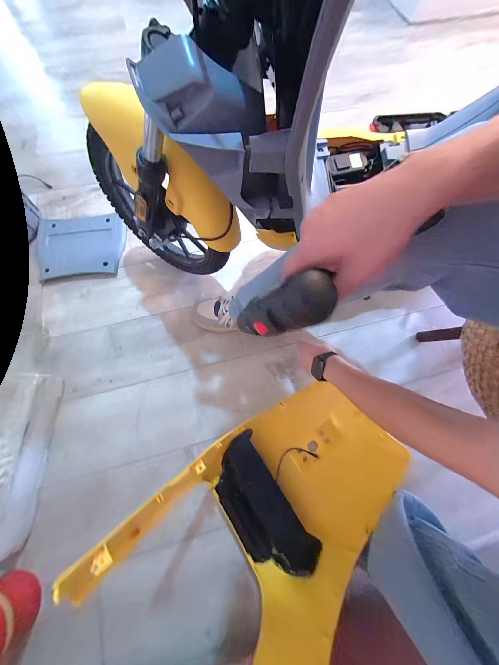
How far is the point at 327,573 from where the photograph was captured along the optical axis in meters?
0.419

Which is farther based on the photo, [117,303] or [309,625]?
[117,303]

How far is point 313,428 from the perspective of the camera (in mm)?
599

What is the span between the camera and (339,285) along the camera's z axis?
220 mm

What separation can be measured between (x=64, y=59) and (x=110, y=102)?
123.0cm

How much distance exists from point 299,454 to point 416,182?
59.9 cm

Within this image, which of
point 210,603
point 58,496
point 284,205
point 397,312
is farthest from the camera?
point 397,312

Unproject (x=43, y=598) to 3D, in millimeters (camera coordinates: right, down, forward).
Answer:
(-431, 557, 458)

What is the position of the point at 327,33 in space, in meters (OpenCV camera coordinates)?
(0.053, -0.203, 0.148)

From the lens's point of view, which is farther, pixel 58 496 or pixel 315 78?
pixel 58 496

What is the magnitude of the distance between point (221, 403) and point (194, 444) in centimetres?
12.5

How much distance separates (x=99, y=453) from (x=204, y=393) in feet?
0.993

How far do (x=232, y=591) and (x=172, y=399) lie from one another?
0.437 metres

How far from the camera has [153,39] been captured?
0.721 feet

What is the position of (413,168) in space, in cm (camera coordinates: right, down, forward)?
(12.8, -12.8, 17.1)

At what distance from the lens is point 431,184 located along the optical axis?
162mm

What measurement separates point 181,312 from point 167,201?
336mm

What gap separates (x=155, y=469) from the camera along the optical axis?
574 millimetres

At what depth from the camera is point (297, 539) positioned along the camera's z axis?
0.463m

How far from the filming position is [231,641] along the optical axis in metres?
0.416

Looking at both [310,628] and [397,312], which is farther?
[397,312]

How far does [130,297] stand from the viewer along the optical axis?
0.700 metres

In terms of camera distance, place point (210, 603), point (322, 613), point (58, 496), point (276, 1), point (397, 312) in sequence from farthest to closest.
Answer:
point (397, 312) > point (58, 496) > point (210, 603) > point (322, 613) > point (276, 1)
